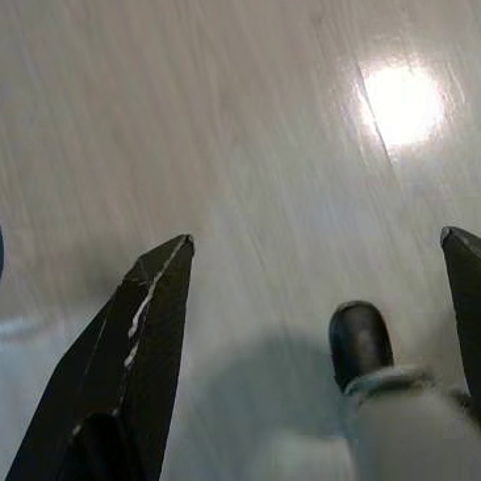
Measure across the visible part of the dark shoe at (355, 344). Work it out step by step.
True size ≈ 6.7 cm
Edge pixels: (332, 349), (388, 338)
Apparent size = √((388 - 332)² + (349 - 338)²) = 57 px
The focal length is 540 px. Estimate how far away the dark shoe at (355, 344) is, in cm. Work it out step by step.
Distance from the camera = focal length · true size / apparent size = 540 · 6.7 / 57 = 63.5 cm
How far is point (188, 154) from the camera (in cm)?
65.5
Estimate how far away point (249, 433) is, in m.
0.648
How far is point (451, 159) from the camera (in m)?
0.655
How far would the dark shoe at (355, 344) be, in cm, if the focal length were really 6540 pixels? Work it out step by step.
Distance from the camera = focal length · true size / apparent size = 6540 · 6.7 / 57 = 768.7 cm
